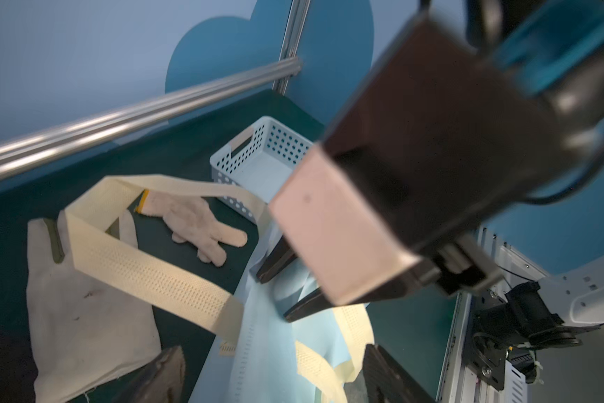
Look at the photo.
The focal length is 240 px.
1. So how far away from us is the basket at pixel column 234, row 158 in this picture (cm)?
Roughly 47.6cm.
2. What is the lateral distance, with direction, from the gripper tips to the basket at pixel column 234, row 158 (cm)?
Something like 8.2cm to the left.
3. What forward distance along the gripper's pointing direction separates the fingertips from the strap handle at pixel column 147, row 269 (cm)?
I'd say 5.6cm.
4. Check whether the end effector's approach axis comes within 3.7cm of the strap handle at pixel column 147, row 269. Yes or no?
no
